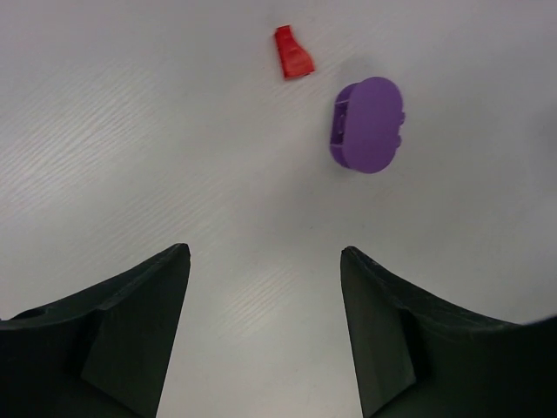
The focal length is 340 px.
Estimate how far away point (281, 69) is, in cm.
23.8
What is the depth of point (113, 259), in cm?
25.2
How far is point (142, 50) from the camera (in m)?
0.22
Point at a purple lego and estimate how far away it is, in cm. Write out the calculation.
Location: (368, 117)
Edge pixels: (361, 172), (374, 78)
Span in the image = sqrt((374 - 361)^2 + (172 - 78)^2) = 95 px
True span: about 6.1 cm
Depth = focal length * true span / span in the image = 340 * 6.1 / 95 = 21.8 cm
